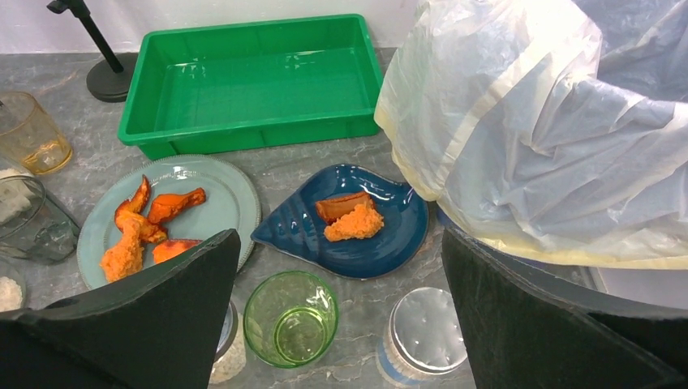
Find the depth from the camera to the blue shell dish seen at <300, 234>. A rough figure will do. About 0.43 m.
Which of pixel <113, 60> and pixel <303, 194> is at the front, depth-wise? Pixel <303, 194>.
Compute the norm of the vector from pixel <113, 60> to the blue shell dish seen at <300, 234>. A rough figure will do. About 0.45 m.
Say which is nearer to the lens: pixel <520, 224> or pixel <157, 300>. Pixel <157, 300>.
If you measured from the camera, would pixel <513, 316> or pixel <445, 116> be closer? Pixel <513, 316>.
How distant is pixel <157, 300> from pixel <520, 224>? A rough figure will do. About 0.30 m.
